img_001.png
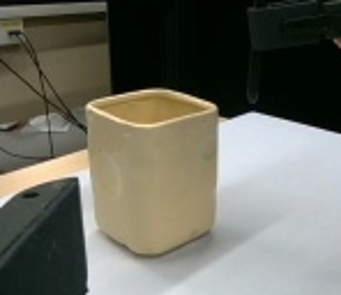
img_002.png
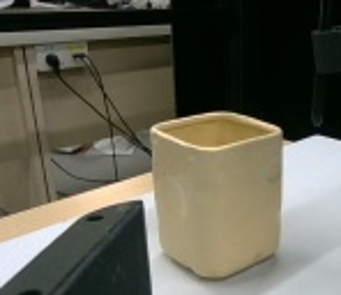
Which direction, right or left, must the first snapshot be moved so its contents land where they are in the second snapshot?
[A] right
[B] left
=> [A]
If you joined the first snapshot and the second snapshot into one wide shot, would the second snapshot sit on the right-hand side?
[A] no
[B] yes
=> [A]
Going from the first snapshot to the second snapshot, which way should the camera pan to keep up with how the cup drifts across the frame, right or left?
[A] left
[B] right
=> [B]
